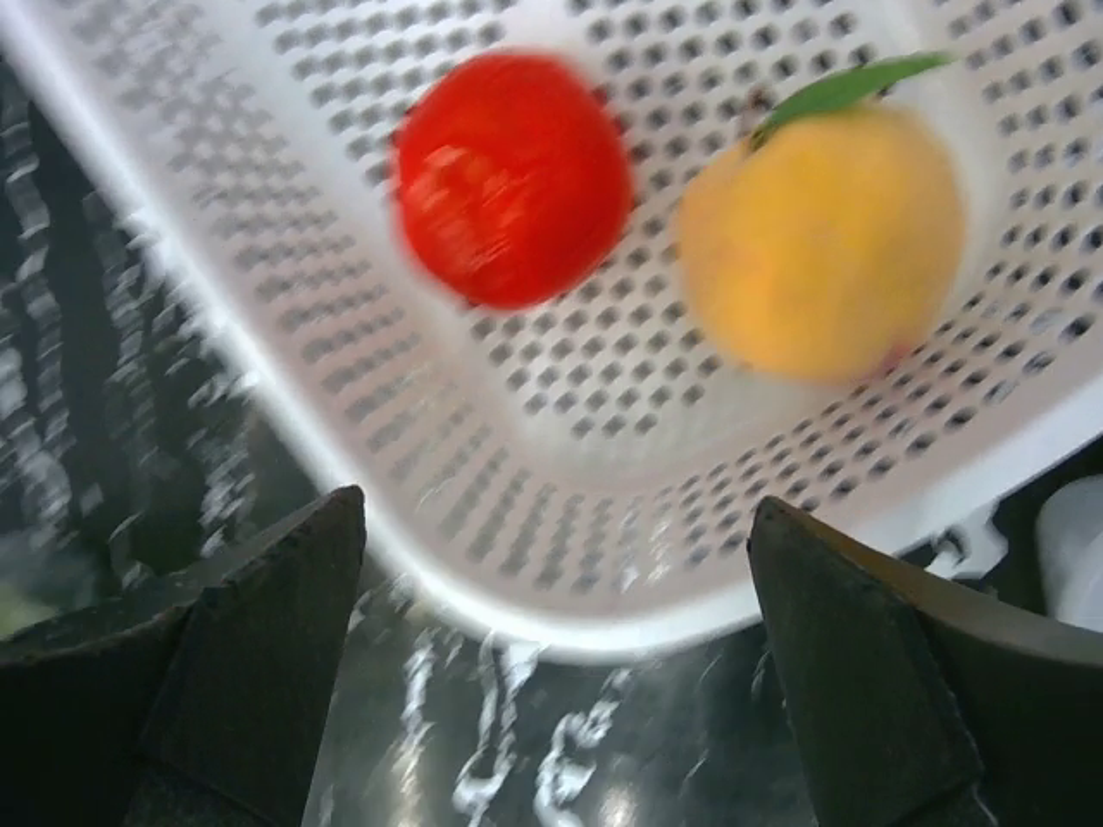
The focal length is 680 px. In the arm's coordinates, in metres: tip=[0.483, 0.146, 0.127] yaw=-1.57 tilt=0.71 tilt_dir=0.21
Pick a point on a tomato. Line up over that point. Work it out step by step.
Tomato: pixel (512, 178)
Where the gripper would land: (607, 419)
Offset right in the picture: about -0.019 m
Offset up in the picture: about 0.079 m
Picture right, in the arm's axes = (cos(yaw), sin(yaw)) = (cos(-1.57), sin(-1.57)) = (0.001, -1.000)
Picture up, in the arm's axes = (-sin(yaw), cos(yaw)) = (1.000, 0.001)
Move = offset right * picture right + offset up * picture up = -0.019 * (0.001, -1.000) + 0.079 * (1.000, 0.001) = (0.079, 0.019) m
Goal = tip + move = (0.483, 0.146) + (0.079, 0.019) = (0.562, 0.165) m
Distance to move = sqrt(0.079^2 + 0.019^2) = 0.081 m
Lined up to begin with (within 0.02 m)? 0.081 >= 0.02, so no
